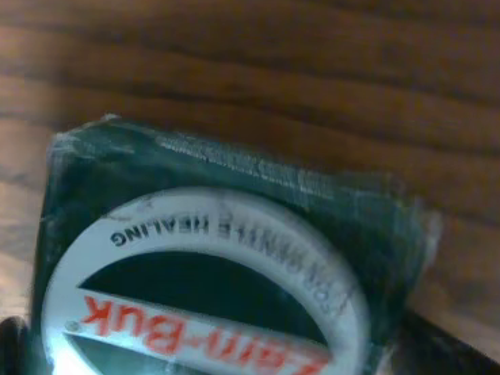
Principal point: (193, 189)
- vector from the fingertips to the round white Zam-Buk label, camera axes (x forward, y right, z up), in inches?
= (-0.8, 0.1, 0.6)
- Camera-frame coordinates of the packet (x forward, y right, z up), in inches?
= (2.9, 0.3, -0.5)
